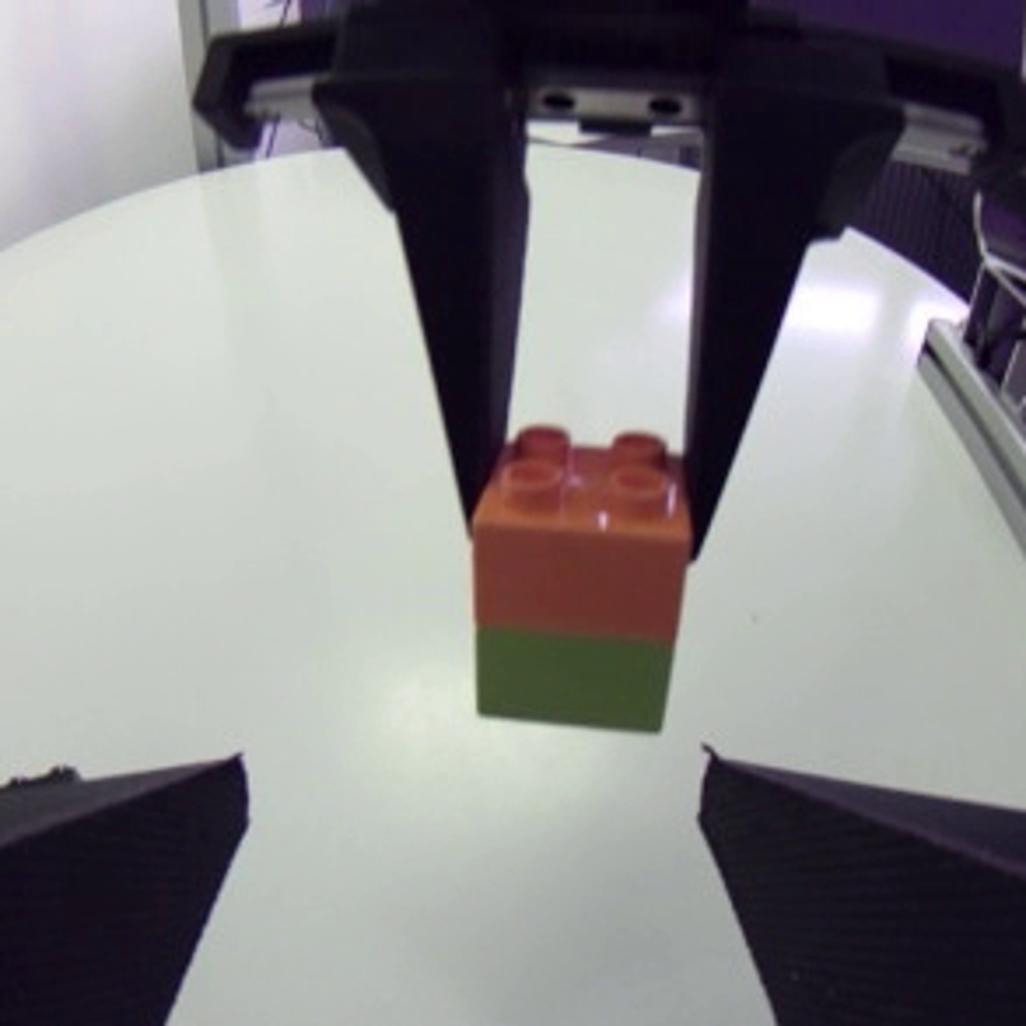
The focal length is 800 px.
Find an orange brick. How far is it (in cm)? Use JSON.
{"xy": [586, 513], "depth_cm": 11.3}
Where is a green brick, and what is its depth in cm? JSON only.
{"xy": [586, 681], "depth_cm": 12.4}
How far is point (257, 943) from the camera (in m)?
0.21
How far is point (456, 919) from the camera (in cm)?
21.9
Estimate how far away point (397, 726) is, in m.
0.27
